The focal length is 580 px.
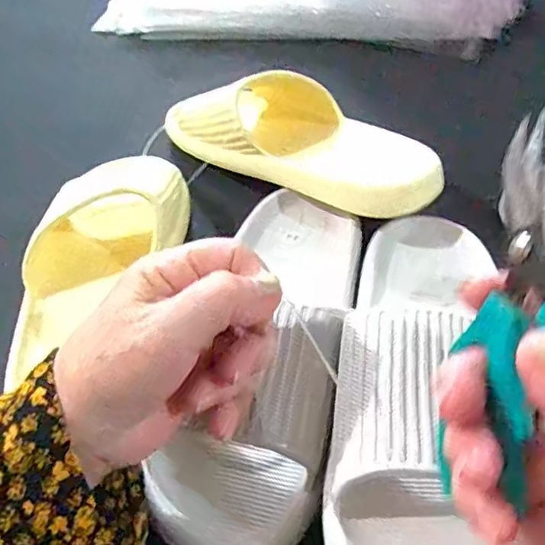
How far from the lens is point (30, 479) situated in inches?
8.34

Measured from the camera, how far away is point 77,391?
0.217 meters

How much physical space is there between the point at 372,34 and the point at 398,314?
434 mm

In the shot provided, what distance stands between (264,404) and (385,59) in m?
0.472

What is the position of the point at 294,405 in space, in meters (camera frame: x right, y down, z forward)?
(0.010, 0.064, 0.277)

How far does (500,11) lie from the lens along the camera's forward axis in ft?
2.001

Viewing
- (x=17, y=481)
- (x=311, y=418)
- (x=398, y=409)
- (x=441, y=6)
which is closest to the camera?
(x=17, y=481)

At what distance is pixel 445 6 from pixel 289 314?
0.458 m

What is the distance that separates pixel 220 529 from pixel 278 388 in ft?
0.232

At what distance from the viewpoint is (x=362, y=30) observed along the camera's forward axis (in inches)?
24.00

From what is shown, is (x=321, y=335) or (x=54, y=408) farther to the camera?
(x=321, y=335)

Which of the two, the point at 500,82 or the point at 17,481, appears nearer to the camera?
the point at 17,481

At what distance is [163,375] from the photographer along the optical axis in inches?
8.97

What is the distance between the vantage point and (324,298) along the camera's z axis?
0.350 m

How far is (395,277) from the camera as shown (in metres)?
0.368

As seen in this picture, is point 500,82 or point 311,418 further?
point 500,82

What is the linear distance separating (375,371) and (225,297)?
82 millimetres

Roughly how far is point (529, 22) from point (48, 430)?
62.1 centimetres

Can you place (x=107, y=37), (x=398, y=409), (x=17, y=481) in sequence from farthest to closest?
(x=107, y=37)
(x=398, y=409)
(x=17, y=481)

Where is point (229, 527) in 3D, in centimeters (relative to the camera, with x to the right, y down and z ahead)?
(-2.0, 12.0, 27.1)

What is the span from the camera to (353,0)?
60.5cm

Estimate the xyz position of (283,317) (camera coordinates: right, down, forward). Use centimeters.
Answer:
(0.6, 2.3, 29.2)

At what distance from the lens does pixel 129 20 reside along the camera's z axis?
0.692 meters
